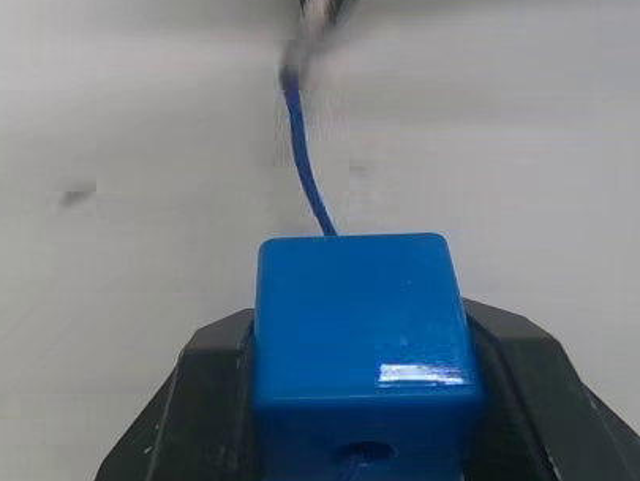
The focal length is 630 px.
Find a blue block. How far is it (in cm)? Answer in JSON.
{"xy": [367, 369], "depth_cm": 7.6}
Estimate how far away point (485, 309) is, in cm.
8.7
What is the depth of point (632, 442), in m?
0.063
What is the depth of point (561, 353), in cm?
7.3
